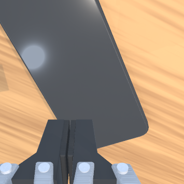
Prompt: If I drew a straight line from the surface at (31, 41) to the phone located at (72, 53), how long would it be in centimetres? Roughly is fine.
Response: about 3 centimetres

Prompt: If I drew a straight line from the surface at (4, 66) to the surface at (168, 152), how long would it be in centimetres? Roughly is fine.
Response: about 17 centimetres

Prompt: If I drew a straight line from the surface at (180, 98) to the surface at (101, 150), how long would it be in centimetres? Roughly is fine.
Response: about 9 centimetres

Prompt: If I drew a straight line from the surface at (43, 104) to the surface at (31, 88), how long would it be in centimetres? Roughly is fine.
Response: about 2 centimetres

Prompt: How far away from the viewer does the surface at (31, 88) sit in centimetres? Roughly is fine.
Response: about 21 centimetres

Prompt: Work out how far the phone located at (72, 53) is from the camera's viewpoint. (Unit: centimetres) Roughly is fine.
Response: about 18 centimetres

Prompt: What depth does the camera see the surface at (43, 104) at in centimetres? Roughly is fine.
Response: about 22 centimetres

Prompt: Guess how far the surface at (101, 150) is from the lens. (Unit: centimetres) Roughly is fine.
Response: about 24 centimetres

